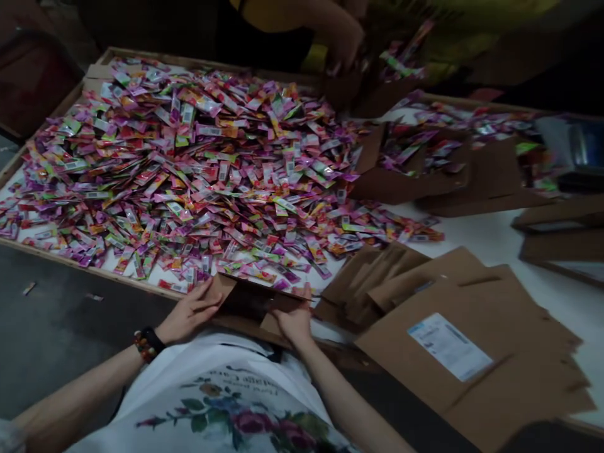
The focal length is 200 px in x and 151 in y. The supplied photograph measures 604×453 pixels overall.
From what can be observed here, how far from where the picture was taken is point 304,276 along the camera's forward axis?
666 millimetres

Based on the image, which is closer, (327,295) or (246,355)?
(246,355)

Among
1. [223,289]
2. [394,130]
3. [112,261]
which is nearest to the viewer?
[223,289]

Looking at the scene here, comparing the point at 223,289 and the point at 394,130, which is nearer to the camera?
the point at 223,289

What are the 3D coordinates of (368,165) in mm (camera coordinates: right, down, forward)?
(151, -209, 634)

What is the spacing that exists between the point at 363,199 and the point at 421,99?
0.574m

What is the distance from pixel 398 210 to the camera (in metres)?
0.848

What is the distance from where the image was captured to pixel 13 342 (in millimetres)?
602

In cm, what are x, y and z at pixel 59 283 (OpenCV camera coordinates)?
(-147.8, 50.5, 75.2)

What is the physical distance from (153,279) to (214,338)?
1.114 ft

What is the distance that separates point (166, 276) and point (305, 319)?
1.329 feet

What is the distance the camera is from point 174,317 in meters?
0.285

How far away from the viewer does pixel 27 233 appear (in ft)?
1.130

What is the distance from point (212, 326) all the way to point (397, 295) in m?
0.376

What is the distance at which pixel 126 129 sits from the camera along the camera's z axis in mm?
361

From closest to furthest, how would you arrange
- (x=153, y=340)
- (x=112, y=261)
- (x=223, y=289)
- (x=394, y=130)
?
(x=153, y=340), (x=223, y=289), (x=112, y=261), (x=394, y=130)

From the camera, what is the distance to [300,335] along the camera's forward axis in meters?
0.387

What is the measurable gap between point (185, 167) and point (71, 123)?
1.119 ft

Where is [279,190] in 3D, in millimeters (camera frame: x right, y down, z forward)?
(-66, -139, 610)

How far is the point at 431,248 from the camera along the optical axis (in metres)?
0.873

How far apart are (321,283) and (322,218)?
261mm

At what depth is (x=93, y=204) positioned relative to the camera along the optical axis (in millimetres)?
398
